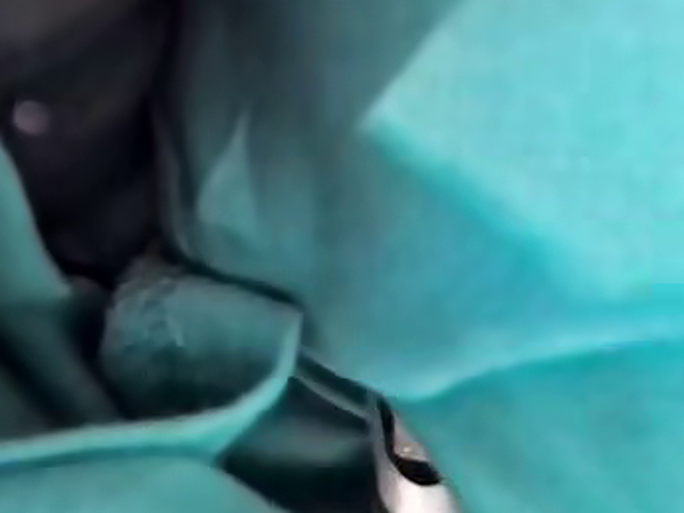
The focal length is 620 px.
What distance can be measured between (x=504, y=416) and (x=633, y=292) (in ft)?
0.06

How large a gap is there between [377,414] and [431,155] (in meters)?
0.04

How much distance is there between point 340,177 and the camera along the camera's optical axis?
0.07 meters

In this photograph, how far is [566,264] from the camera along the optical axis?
65 millimetres

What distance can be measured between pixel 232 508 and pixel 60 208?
0.129 feet

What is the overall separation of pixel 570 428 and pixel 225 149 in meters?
0.05

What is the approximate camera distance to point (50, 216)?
7.1 centimetres

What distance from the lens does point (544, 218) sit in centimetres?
6.4

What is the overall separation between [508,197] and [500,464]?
2.8cm

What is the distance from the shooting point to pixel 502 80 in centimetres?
6.3

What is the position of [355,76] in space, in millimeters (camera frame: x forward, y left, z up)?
(67, -1, 19)

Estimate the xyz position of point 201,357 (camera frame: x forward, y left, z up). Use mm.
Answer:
(76, 17, -12)

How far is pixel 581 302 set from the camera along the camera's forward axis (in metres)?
0.07

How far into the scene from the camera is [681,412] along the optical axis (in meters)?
0.07

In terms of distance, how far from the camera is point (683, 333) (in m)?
0.07

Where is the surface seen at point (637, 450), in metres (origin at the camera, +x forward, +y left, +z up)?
(0.067, -0.027, -0.018)

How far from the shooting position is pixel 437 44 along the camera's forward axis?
0.07m
